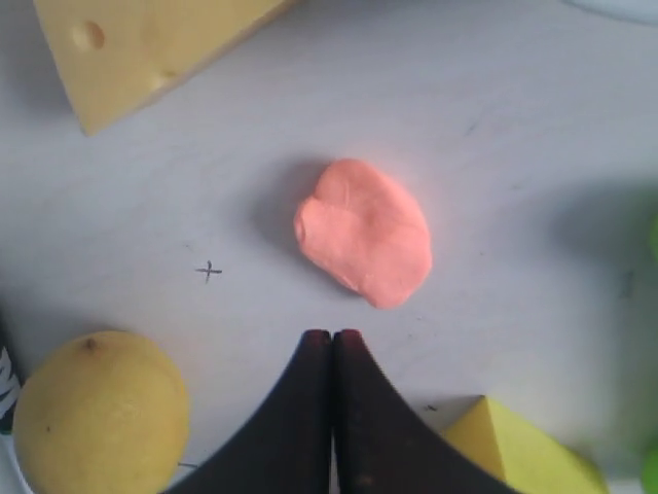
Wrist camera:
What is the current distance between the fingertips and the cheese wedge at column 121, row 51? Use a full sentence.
Right now, the cheese wedge at column 121, row 51 is 0.099 m from the gripper tips.
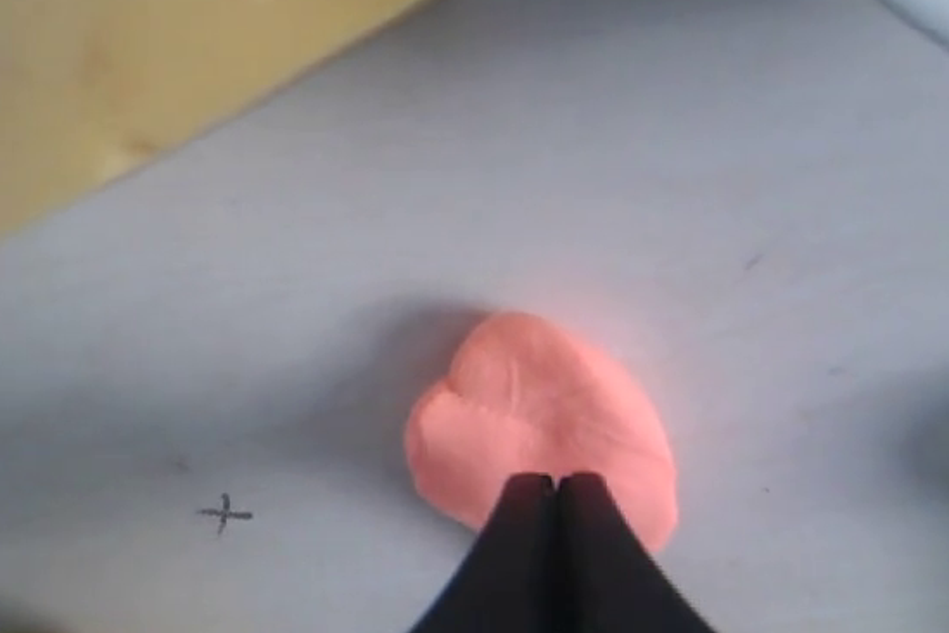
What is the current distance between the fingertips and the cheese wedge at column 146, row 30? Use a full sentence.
Right now, the cheese wedge at column 146, row 30 is 0.084 m from the gripper tips.
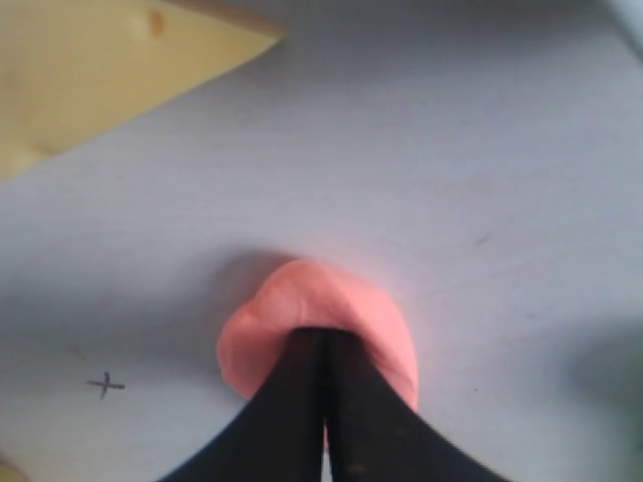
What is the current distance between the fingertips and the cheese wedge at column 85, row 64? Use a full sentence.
Right now, the cheese wedge at column 85, row 64 is 0.082 m from the gripper tips.
